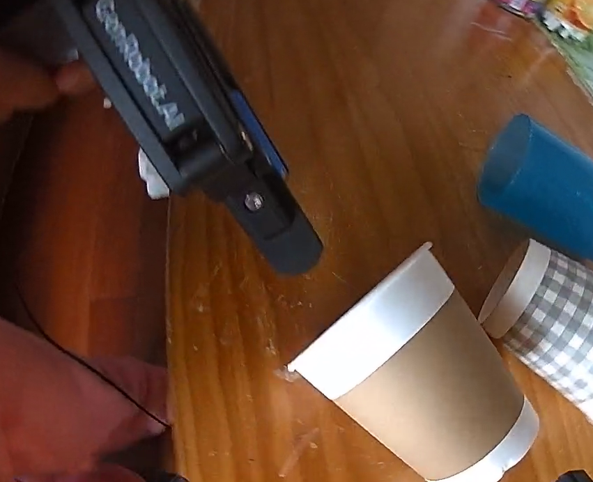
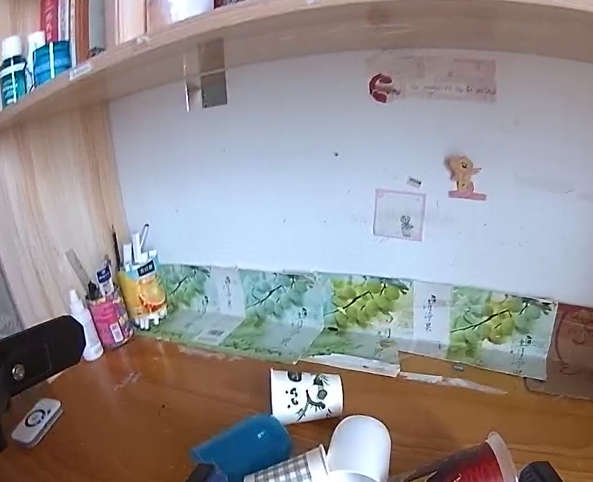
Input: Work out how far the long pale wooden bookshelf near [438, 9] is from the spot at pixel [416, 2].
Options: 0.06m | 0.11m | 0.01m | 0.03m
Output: 0.03m
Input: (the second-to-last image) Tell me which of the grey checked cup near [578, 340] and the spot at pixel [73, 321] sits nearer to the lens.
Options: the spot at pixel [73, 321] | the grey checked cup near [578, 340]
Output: the grey checked cup near [578, 340]
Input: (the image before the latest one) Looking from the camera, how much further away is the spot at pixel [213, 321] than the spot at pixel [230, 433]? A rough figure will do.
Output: 0.03m.
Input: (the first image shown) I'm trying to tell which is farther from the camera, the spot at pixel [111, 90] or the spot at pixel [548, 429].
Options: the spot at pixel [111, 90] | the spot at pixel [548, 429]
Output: the spot at pixel [548, 429]
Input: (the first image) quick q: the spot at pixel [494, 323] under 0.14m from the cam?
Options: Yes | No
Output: No
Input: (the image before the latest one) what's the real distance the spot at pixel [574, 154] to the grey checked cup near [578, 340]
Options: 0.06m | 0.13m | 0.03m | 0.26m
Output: 0.13m
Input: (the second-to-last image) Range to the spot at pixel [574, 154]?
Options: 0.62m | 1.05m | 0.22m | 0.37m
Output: 0.22m
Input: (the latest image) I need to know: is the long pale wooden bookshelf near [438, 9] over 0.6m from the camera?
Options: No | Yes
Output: No
